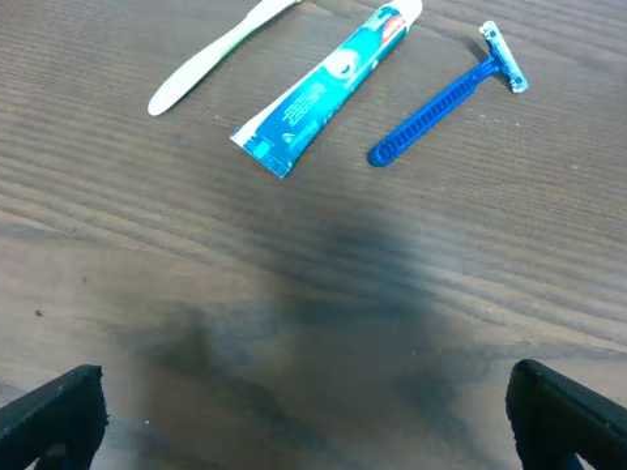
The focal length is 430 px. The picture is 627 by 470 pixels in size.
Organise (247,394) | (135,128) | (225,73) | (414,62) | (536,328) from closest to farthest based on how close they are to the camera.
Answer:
(247,394), (536,328), (135,128), (225,73), (414,62)

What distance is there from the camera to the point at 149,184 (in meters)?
0.198

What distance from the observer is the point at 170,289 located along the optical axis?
0.177m

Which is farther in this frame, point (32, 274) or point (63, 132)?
point (63, 132)

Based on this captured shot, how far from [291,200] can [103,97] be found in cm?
11.5

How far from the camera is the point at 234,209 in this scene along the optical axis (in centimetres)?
19.7

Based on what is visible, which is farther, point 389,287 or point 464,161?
point 464,161

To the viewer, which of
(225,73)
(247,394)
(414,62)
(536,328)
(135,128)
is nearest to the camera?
(247,394)

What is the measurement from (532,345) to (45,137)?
24.7 centimetres

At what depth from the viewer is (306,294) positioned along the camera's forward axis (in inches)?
7.22

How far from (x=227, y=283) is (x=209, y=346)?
0.090 ft

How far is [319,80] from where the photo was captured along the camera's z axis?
0.217 meters

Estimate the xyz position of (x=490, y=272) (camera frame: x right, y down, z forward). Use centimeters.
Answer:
(8.1, 1.7, 19.8)

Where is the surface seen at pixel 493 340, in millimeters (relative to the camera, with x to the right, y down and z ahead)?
(77, 45, 184)

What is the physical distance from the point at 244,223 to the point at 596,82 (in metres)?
0.233

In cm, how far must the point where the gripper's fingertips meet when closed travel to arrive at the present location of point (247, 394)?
7.6

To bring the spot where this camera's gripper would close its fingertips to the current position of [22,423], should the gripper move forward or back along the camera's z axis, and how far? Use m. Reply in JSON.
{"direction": "back", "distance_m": 0.029}

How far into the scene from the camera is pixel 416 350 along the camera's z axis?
178 mm

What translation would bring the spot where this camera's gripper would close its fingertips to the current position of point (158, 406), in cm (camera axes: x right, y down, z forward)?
(-5.4, 3.1, 6.2)

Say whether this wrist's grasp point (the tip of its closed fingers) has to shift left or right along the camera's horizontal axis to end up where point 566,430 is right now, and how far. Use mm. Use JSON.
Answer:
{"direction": "right", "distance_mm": 50}

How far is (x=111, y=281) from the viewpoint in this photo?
0.577ft

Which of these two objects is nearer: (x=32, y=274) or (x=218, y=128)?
(x=32, y=274)

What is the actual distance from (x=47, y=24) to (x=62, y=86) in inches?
2.00

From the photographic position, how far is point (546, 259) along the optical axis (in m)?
0.205

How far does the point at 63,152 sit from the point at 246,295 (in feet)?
0.379

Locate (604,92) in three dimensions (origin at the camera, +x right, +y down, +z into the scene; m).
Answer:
(0.175, -0.087, 0.261)

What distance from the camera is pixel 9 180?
7.50 inches
